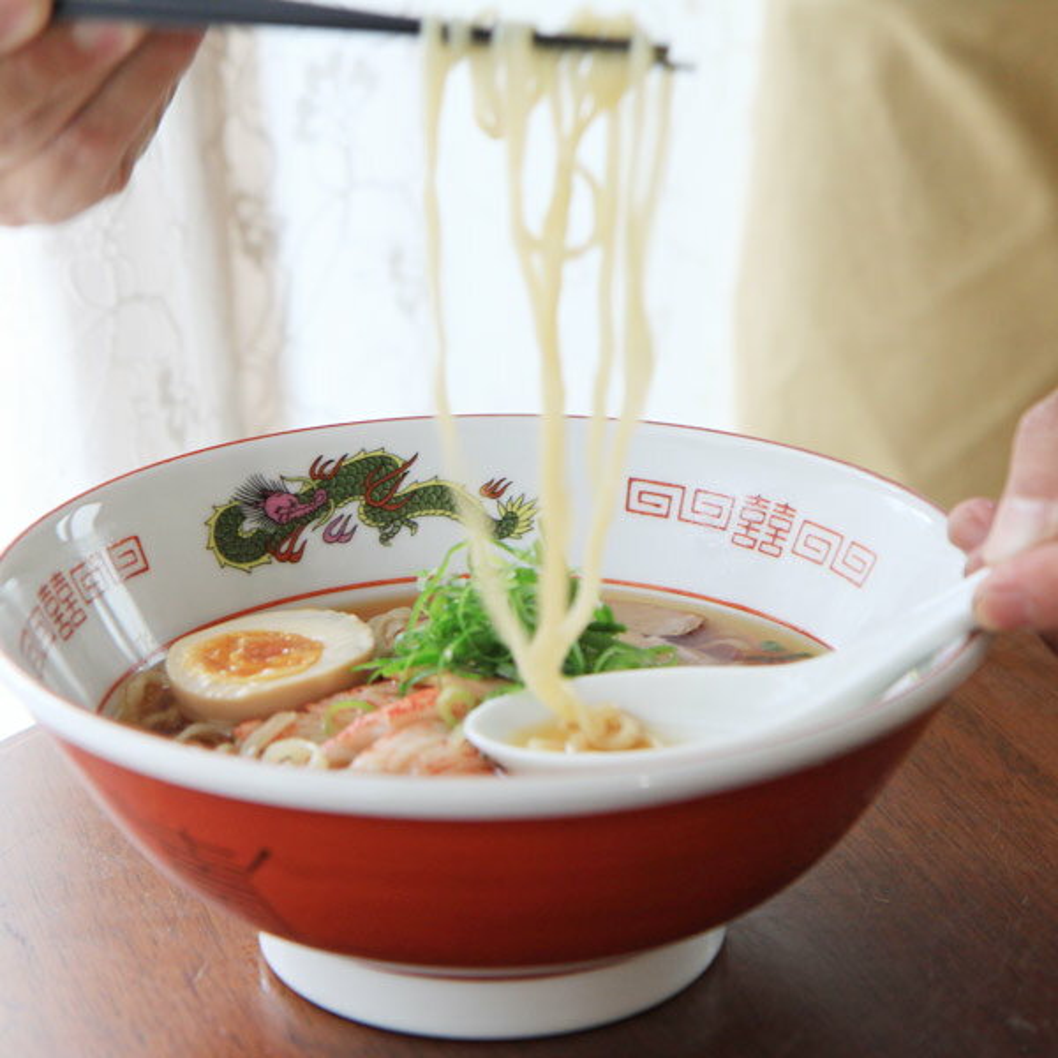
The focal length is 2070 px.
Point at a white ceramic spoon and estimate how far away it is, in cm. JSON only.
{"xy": [729, 693], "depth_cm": 45.4}
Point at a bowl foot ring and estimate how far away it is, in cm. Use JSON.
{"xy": [491, 991], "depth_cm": 40.7}
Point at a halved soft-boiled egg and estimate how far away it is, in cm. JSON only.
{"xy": [267, 662], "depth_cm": 51.2}
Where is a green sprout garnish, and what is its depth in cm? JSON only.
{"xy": [480, 646], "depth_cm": 48.8}
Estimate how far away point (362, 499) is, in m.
0.55
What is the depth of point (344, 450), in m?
0.55
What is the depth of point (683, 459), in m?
0.55
